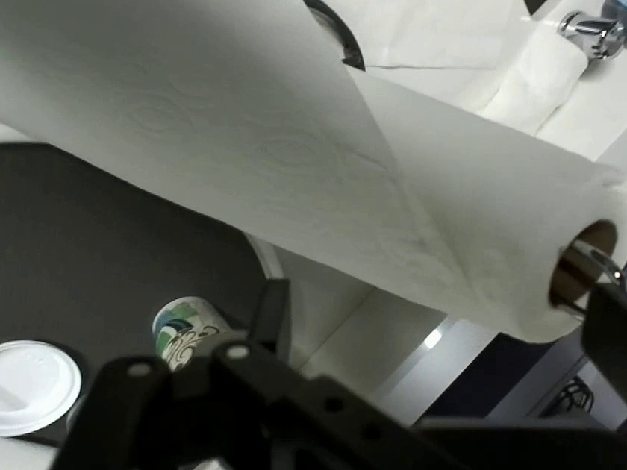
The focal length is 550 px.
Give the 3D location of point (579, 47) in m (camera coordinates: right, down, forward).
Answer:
(0.288, -0.203, 0.588)

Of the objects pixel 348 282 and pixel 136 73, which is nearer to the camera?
pixel 136 73

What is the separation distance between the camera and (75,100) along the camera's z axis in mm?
290

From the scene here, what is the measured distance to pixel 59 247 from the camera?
43.3 cm

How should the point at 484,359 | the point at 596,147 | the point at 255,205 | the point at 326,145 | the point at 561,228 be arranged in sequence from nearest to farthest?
the point at 561,228
the point at 326,145
the point at 255,205
the point at 596,147
the point at 484,359

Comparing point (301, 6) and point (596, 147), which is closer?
point (301, 6)

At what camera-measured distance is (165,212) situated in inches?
18.17

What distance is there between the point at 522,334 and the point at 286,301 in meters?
0.14

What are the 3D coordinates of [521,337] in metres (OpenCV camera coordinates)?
(0.094, 0.046, 0.243)

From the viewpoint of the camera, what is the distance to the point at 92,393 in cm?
10.2

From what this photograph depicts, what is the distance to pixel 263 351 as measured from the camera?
4.62 inches

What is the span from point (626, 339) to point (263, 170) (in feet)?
0.58

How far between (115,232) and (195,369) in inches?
14.15

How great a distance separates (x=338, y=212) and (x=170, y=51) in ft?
0.36

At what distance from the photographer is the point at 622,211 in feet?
0.76

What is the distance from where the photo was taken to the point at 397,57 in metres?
0.52

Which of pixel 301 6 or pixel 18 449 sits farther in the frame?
pixel 18 449

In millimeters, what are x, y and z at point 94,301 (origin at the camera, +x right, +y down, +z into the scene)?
(-184, 56, 466)

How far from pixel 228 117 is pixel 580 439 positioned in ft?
0.69

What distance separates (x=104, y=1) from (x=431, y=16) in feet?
1.13

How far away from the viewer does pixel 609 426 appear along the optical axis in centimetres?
93.6

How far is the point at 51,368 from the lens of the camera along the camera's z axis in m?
0.47

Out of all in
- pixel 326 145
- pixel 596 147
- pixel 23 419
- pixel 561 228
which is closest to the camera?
pixel 561 228
